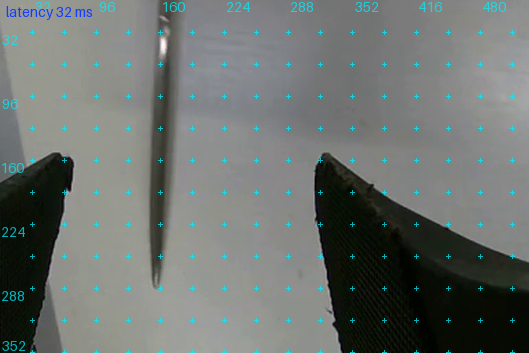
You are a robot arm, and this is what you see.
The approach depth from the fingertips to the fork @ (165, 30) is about 7.6 centimeters.
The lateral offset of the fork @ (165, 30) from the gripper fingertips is 1.2 centimeters to the left.
